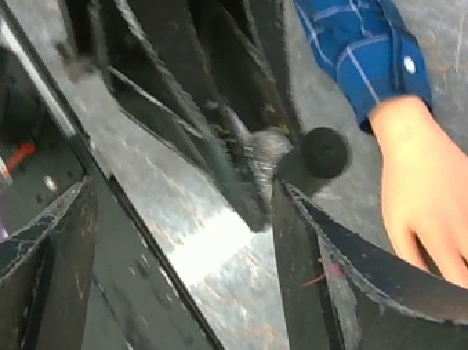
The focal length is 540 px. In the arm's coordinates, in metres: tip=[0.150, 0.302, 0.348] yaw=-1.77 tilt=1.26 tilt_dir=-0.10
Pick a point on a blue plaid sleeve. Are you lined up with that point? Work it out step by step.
Blue plaid sleeve: pixel (358, 36)
Where the gripper would land if lowered vertically: (309, 287)
Gap right in the image ~ 0.063 m
Gap up in the image ~ 0.200 m
Image right, in the arm's axes = (cos(yaw), sin(yaw)) = (cos(-1.77), sin(-1.77)) = (-0.198, -0.980)
Image up, in the arm's axes = (-sin(yaw), cos(yaw)) = (0.980, -0.198)
Move = gap right * image right + gap up * image up = 0.063 * (-0.198, -0.980) + 0.200 * (0.980, -0.198) = (0.184, -0.101) m
Target = tip + move = (0.150, 0.302) + (0.184, -0.101) = (0.334, 0.201) m
Length of the move = sqrt(0.184**2 + (-0.101)**2) = 0.210 m
Lined up (within 0.02 m)? 0.210 >= 0.02, so no
